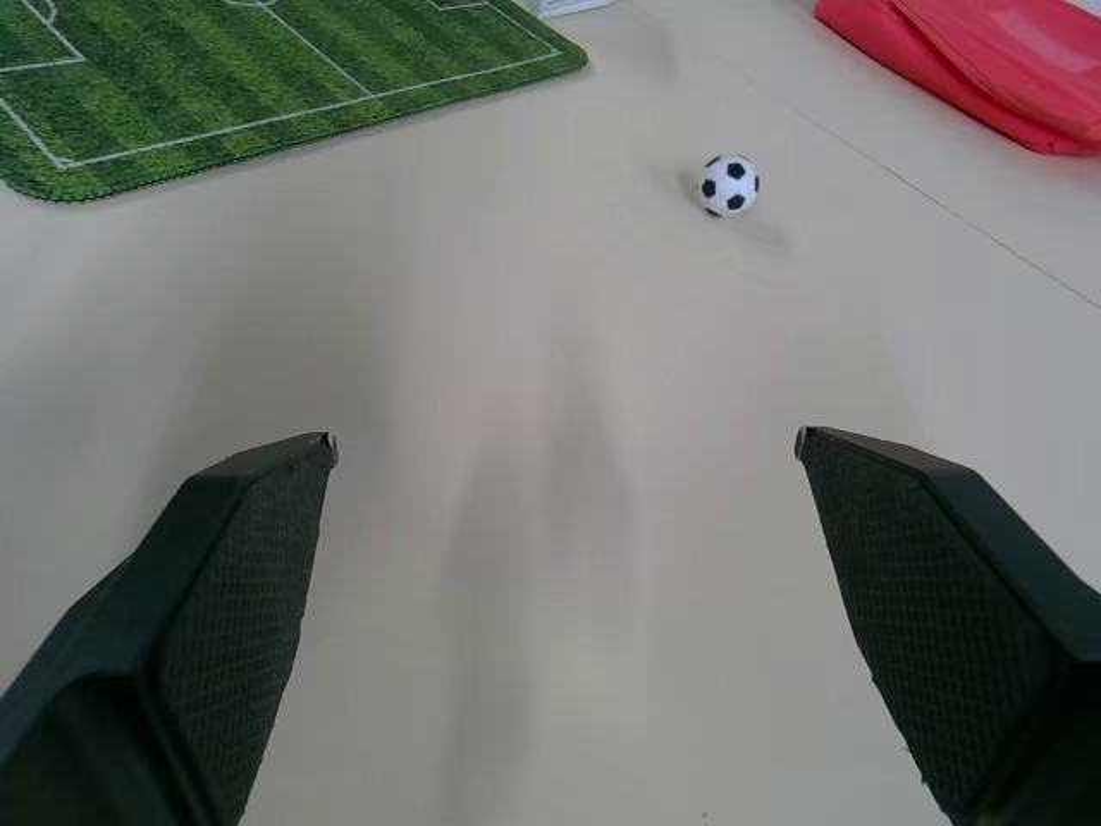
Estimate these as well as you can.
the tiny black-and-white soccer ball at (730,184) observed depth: 263mm
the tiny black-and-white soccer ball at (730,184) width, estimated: 24mm
